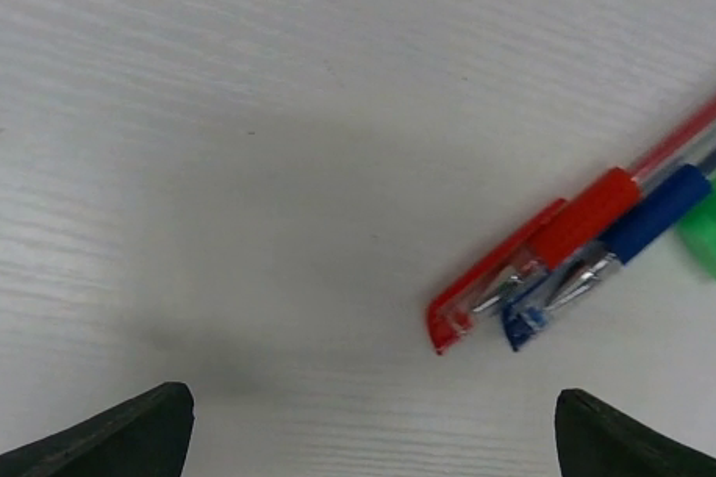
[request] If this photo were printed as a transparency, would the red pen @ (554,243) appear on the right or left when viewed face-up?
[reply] right
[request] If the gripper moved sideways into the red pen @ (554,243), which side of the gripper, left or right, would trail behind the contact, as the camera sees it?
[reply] left
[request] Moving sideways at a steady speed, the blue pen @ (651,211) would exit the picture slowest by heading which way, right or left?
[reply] left
